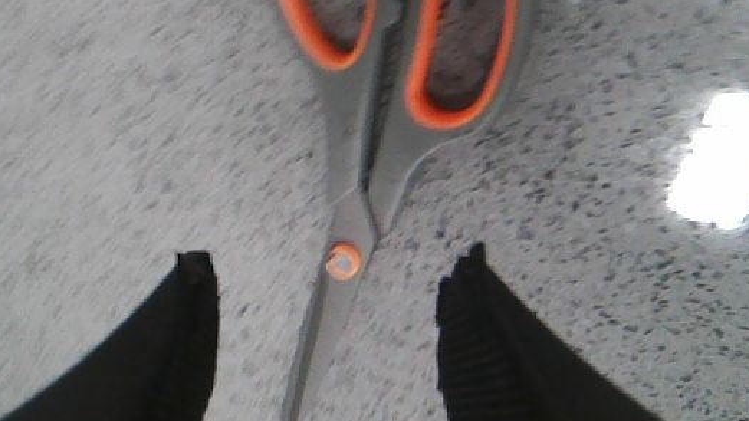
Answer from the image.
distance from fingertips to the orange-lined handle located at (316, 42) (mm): 107
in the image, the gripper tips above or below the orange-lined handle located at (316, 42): below
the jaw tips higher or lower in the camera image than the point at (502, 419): higher
